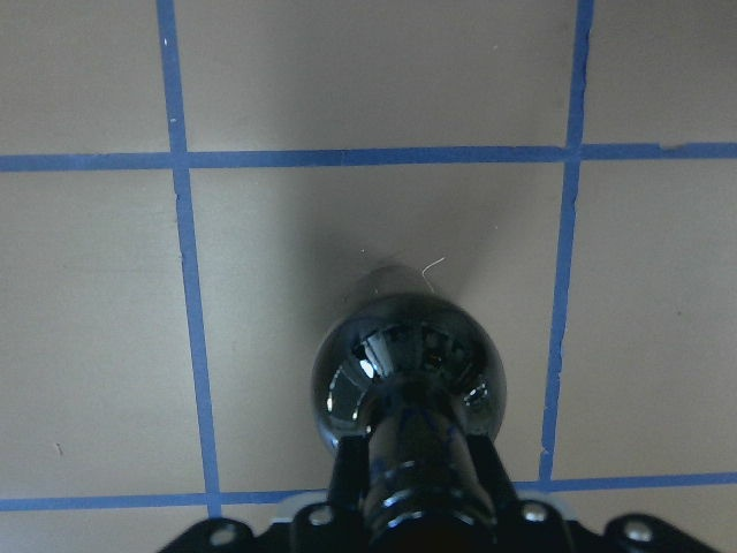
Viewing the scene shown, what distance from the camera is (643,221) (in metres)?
0.34

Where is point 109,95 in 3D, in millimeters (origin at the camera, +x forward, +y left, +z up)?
(312, 155, 106)

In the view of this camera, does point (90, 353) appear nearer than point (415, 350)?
No

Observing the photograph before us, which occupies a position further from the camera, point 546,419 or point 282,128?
point 546,419

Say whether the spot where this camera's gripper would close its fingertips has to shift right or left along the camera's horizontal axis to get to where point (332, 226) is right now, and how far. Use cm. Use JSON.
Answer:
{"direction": "left", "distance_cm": 3.8}

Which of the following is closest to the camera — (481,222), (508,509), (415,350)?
(508,509)

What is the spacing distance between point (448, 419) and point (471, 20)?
0.24 metres

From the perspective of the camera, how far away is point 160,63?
1.011 feet

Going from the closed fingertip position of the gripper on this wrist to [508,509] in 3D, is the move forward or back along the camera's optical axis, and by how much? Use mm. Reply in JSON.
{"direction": "back", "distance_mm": 44}

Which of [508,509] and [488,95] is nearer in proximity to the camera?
[508,509]

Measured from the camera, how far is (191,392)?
36.2cm

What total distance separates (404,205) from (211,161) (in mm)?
121

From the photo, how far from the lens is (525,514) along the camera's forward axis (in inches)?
4.43

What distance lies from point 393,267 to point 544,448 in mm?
175

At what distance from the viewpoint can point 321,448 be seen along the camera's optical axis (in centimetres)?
37.7

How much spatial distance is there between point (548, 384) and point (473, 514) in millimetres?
273

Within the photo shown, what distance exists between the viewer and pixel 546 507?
0.375 feet

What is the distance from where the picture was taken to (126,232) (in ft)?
1.09

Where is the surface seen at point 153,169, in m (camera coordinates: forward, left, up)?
(0.323, 0.134, 0.064)

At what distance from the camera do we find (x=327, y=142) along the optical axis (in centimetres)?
32.3

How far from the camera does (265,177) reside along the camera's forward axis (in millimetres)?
327

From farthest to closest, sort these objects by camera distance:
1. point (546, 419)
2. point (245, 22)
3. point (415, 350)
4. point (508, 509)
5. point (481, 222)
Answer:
point (546, 419)
point (481, 222)
point (245, 22)
point (415, 350)
point (508, 509)

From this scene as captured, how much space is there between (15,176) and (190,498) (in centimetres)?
24.4

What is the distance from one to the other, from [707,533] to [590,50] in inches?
14.56

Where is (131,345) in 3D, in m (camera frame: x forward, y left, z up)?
(0.352, 0.160, -0.046)

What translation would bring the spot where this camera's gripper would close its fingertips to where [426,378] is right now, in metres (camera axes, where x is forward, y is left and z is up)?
(0.030, -0.007, 0.022)

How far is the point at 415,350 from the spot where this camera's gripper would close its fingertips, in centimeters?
4.9
